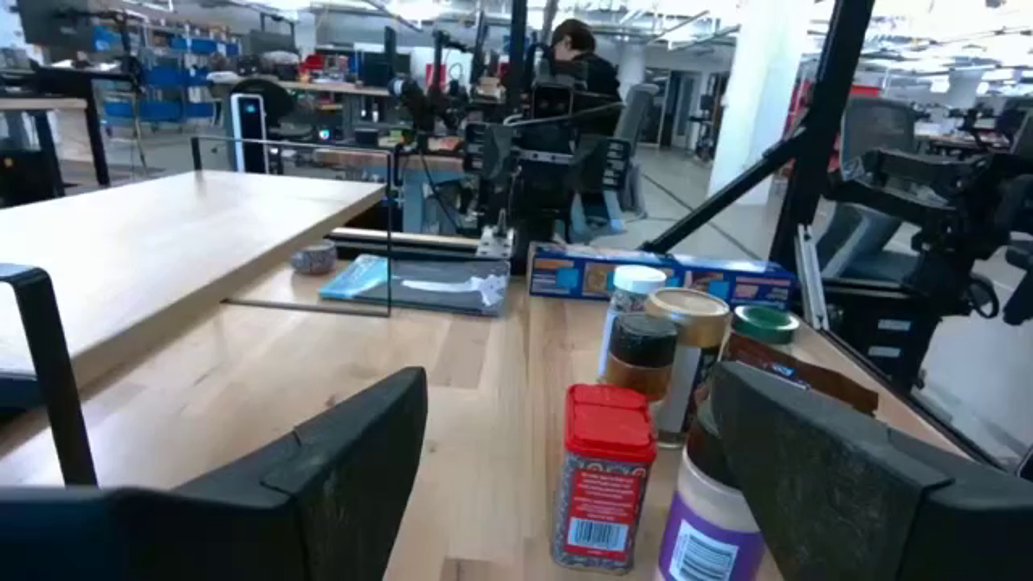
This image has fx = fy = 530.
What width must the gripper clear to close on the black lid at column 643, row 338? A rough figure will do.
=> 4 cm
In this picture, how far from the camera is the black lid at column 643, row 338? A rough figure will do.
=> 33 cm
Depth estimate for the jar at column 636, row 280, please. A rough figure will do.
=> 40 cm
